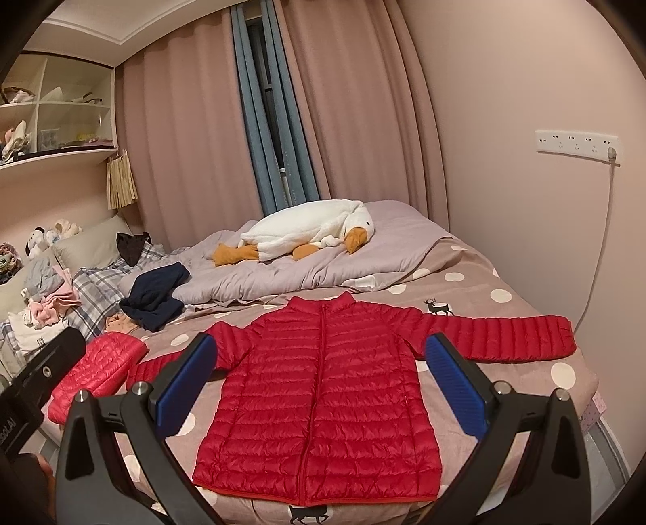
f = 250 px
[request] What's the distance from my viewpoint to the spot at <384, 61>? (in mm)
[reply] It's about 1226 millimeters away.
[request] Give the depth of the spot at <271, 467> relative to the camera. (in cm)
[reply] Maybe 27.3 centimeters.
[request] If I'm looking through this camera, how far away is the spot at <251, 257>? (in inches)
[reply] I'd estimate 40.4 inches.
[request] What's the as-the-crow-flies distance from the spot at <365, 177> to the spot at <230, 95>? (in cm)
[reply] Around 109.3 centimeters.
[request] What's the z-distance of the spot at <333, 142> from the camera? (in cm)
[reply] Looks like 144.3 centimeters.
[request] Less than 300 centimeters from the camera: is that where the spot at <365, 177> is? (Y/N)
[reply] Y
